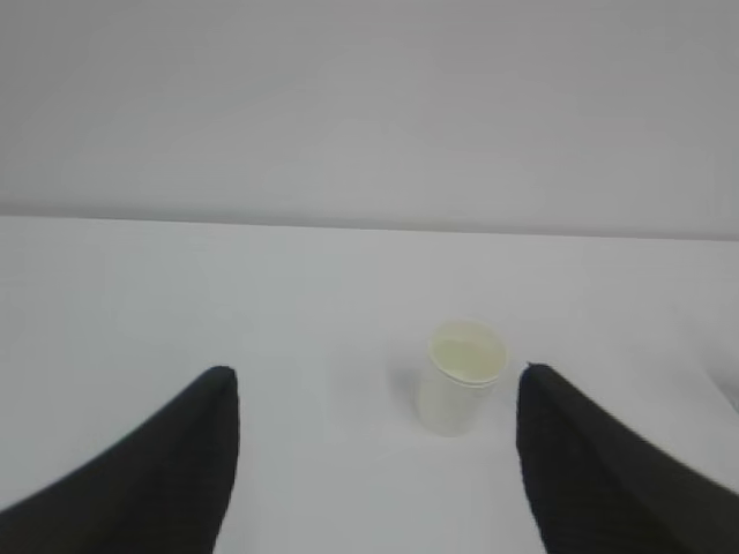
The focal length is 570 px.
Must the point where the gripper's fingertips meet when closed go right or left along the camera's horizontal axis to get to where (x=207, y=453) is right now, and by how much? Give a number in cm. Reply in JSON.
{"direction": "left", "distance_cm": 3.0}

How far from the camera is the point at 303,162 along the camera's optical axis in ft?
2.222

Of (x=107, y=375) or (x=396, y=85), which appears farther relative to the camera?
(x=396, y=85)

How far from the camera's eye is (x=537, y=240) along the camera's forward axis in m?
0.748

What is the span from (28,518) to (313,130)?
610mm

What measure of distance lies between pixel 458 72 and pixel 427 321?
0.272 meters

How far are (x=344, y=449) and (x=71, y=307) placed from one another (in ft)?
0.973

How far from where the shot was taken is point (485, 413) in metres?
0.511

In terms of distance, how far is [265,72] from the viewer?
0.601 m

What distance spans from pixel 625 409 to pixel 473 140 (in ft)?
1.100

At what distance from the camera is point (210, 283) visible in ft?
1.961

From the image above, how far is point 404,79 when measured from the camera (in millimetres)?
619

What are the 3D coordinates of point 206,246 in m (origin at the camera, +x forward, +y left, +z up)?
(0.647, 0.186, 0.013)

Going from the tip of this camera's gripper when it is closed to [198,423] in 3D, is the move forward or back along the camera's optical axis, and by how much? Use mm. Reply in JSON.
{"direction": "back", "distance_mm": 26}

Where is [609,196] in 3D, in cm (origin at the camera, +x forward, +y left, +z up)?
(75.2, -31.5, 8.1)

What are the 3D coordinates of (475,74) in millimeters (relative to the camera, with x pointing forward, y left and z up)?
(622, -115, 201)

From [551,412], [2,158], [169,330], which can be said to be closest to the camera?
[551,412]

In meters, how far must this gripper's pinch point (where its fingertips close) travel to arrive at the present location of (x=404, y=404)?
0.399

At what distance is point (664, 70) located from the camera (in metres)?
0.639

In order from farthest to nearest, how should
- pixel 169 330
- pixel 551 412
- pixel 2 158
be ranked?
pixel 2 158 > pixel 169 330 > pixel 551 412

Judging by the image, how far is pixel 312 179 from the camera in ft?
2.277

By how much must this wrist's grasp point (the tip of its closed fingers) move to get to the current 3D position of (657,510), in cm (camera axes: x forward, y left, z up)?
(-5.2, -3.2, 0.1)

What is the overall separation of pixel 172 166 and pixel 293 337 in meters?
0.268

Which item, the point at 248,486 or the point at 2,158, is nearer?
the point at 248,486

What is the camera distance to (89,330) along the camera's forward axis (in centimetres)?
52.5

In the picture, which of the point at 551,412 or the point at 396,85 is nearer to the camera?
the point at 551,412

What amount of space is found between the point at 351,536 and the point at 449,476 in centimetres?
9.4
